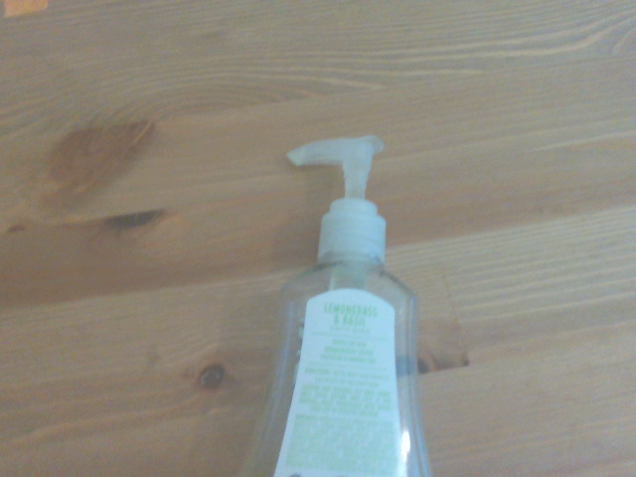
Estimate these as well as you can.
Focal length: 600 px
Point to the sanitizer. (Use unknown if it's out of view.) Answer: 343,397
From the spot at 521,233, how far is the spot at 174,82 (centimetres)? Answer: 18.3 cm.
